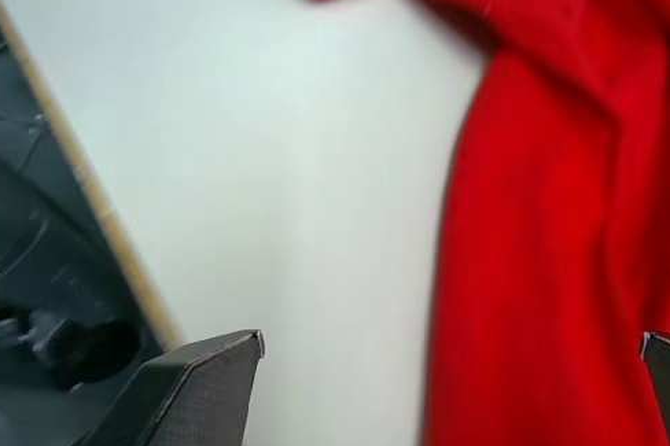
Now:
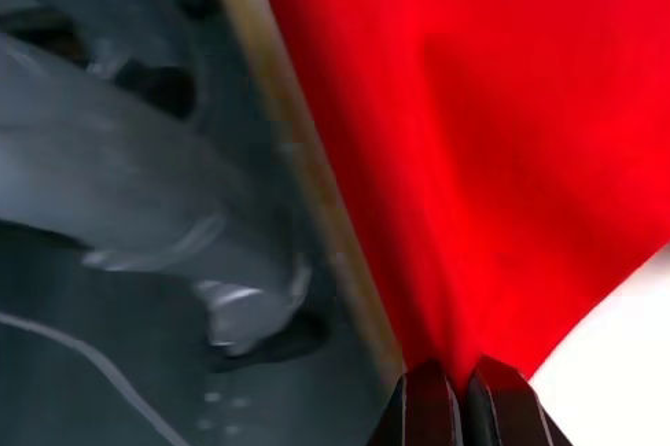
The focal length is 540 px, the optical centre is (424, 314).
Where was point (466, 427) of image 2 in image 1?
on the gripper
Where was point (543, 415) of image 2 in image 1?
on the gripper
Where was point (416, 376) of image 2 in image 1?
on the gripper
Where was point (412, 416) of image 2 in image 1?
on the gripper
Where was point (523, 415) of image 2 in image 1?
on the gripper
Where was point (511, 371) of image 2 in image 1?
on the gripper
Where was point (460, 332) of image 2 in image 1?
moved
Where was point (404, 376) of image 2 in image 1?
on the gripper
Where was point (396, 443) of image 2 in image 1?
on the gripper
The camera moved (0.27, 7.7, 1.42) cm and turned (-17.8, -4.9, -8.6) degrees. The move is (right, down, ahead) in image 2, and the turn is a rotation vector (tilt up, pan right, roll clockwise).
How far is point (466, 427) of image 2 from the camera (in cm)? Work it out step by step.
In image 1: it moves with the camera, so can't triangulate
Estimated depth ~ 7.9 cm
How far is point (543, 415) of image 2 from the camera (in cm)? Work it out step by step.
In image 1: it moves with the camera, so can't triangulate
Estimated depth ~ 7.4 cm
